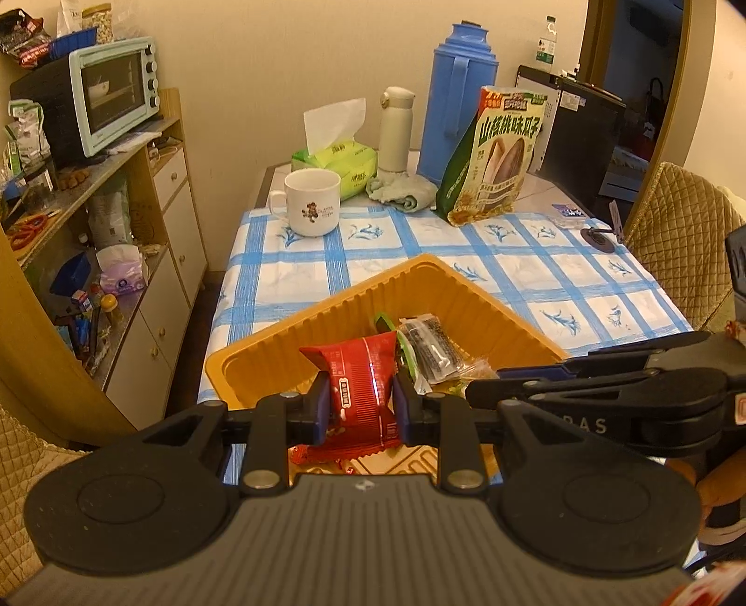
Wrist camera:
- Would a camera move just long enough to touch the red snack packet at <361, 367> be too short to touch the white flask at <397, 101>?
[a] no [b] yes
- [b]
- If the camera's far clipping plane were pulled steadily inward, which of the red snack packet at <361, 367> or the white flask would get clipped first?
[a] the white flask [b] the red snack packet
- [a]
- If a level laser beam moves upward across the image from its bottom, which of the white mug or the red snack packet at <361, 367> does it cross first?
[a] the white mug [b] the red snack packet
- [b]
